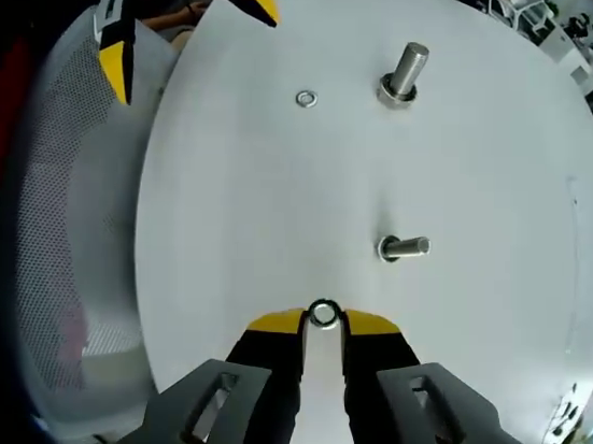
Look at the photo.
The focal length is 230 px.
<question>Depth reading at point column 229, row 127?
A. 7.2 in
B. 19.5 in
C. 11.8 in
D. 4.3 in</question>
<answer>A</answer>
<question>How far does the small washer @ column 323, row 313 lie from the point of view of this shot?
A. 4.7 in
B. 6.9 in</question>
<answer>A</answer>
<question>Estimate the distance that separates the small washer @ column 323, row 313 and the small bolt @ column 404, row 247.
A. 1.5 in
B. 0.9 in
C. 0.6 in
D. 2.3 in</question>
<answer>D</answer>
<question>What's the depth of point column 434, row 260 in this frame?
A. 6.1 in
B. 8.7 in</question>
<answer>A</answer>
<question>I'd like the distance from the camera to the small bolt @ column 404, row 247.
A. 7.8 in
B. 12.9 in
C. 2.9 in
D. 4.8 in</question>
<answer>D</answer>
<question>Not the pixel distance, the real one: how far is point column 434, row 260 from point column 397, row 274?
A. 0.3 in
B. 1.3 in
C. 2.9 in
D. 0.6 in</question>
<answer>B</answer>
